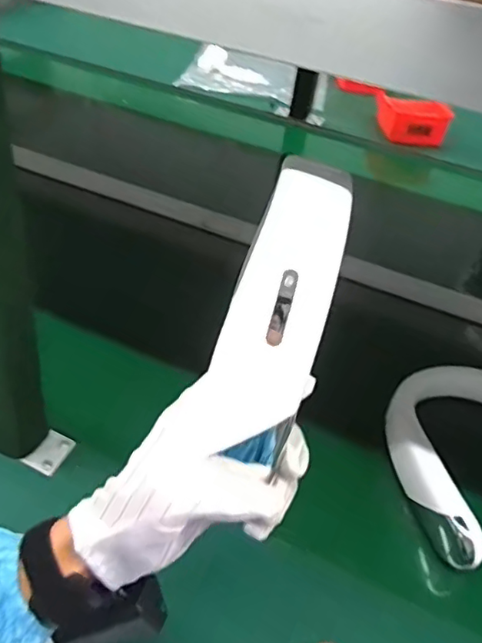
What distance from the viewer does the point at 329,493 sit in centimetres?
66.1

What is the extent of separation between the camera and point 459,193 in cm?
117.7

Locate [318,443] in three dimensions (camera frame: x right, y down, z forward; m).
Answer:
(0.088, 0.138, 0.679)

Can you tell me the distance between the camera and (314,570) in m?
0.64

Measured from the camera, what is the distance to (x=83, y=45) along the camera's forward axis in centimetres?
131.3

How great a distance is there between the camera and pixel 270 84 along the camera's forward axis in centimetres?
127.9

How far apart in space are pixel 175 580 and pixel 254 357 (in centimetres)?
42.3

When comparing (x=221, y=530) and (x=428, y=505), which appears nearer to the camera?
(x=428, y=505)

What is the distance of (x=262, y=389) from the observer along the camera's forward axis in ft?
0.99

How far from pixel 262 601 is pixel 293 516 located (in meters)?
0.09

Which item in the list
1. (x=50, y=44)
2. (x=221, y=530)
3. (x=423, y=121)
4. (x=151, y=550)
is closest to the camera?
(x=151, y=550)

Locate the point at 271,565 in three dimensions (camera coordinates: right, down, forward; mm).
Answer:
(32, 260, 642)

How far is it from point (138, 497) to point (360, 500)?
1.309 ft

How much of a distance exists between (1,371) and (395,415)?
0.38m

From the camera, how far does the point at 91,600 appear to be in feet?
1.17

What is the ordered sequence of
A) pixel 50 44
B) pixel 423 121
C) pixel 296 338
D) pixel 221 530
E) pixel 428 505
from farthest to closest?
pixel 50 44
pixel 423 121
pixel 221 530
pixel 428 505
pixel 296 338

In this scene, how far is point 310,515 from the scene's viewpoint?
2.161ft

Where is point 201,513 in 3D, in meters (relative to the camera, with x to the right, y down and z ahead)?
(-0.021, 0.098, 0.306)

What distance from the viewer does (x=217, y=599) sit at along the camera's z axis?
62.9cm

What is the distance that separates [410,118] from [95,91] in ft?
2.40

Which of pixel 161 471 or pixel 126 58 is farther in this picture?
pixel 126 58

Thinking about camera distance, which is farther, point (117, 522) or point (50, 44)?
point (50, 44)

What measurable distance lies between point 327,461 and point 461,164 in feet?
2.43
